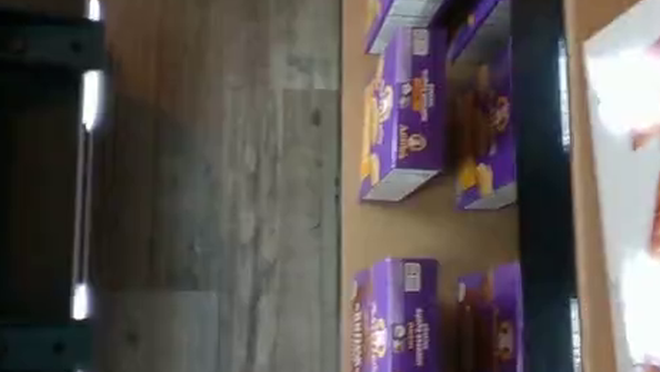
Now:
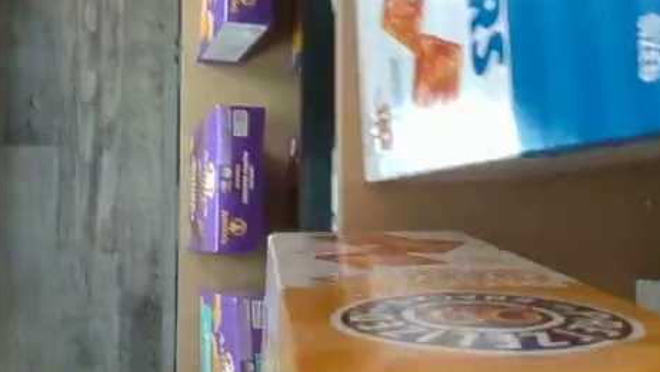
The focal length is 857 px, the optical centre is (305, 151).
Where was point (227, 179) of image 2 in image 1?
[400, 339]
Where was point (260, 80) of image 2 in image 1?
[425, 217]
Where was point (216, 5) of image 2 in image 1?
[382, 148]
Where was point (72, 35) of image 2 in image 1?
[232, 176]
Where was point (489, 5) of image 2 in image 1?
out of view
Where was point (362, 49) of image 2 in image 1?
[613, 270]
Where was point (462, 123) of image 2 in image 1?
out of view
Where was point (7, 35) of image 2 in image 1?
[170, 178]
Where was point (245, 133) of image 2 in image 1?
[417, 288]
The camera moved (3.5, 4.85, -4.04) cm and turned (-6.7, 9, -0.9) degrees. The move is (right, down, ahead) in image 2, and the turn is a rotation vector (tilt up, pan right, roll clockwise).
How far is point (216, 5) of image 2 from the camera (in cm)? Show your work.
Same point in image 1: (382, 148)
Lens distortion: small
Corrected for the turn = (382, 148) rotated by (6.7, -9, 0.9) degrees = (248, 47)
Parallax in y = 47 - 5 = 42 px
Pixels from centre = 47 - 151 = -104 px
Depth = (focal length * move down - pixels from centre * move ahead) / parallax = (857 * 4.85 - (-104) * (-4.04)) / 42 = (4156.45 - 420.16) / 42 = 3736.29 / 42 = 89.0 cm
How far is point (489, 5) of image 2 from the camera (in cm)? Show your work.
Same point in image 1: out of view, so can't triangulate
Estimated depth: about 24.8 cm
